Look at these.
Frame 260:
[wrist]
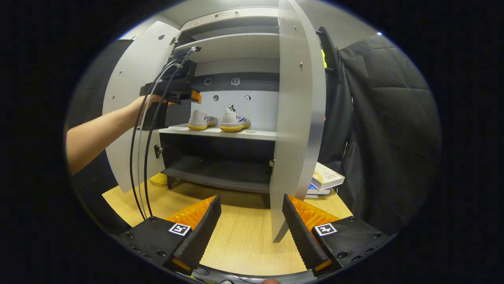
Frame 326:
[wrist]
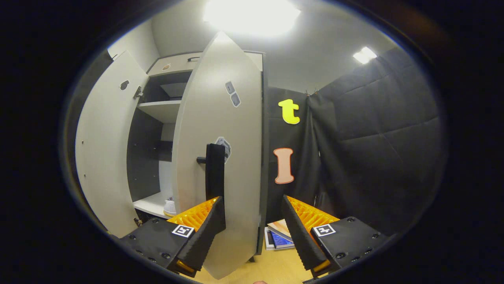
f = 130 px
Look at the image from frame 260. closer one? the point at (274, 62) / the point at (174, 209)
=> The closer one is the point at (174, 209).
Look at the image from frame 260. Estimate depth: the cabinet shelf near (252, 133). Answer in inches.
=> It's roughly 15.0 inches from the lens.
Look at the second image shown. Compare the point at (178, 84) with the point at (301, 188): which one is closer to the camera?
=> The point at (178, 84).
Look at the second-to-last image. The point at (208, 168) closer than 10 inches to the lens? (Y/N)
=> N
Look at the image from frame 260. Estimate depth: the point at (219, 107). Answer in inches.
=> It's 25.1 inches away.
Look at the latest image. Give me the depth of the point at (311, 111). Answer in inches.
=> Maybe 40.8 inches.
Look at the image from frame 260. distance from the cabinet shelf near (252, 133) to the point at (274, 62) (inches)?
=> That's roughly 19.8 inches.
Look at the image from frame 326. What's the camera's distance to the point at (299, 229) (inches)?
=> 2.9 inches, roughly.
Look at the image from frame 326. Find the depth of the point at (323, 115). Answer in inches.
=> Approximately 34.4 inches.
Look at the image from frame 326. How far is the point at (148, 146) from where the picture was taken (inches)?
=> I'd say 18.0 inches.
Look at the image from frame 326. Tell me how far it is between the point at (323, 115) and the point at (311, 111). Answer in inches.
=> It comes to 7.2 inches.
